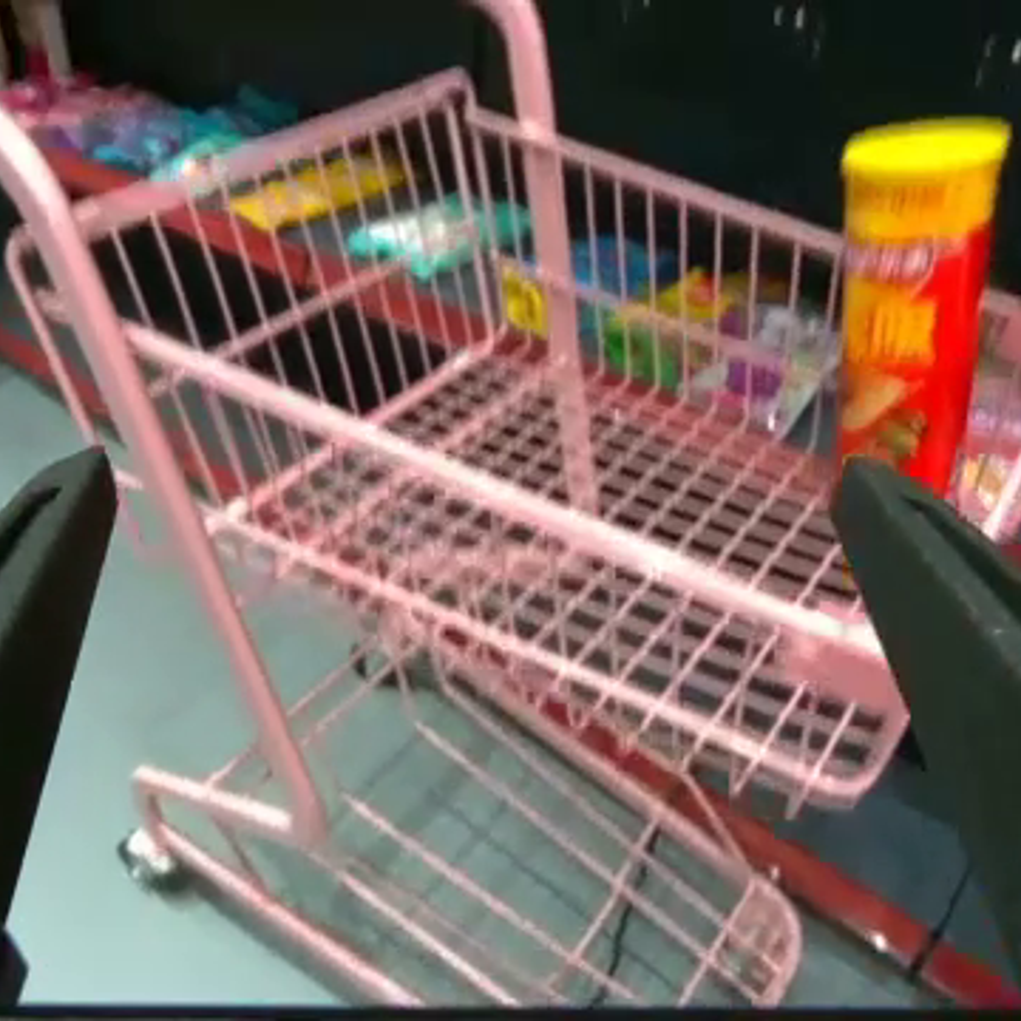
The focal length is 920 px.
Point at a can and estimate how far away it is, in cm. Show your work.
Location: (917, 285)
Opposite edges: (845, 290), (980, 309)
Apparent size = sqrt((980 - 845)**2 + (309 - 290)**2) = 136 px
Physical size ~ 6.2 cm
Depth = focal length * physical size / apparent size = 920 * 6.2 / 136 = 41.9 cm
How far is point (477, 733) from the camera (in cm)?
107.0
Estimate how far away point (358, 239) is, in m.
0.991
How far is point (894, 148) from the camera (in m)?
0.421
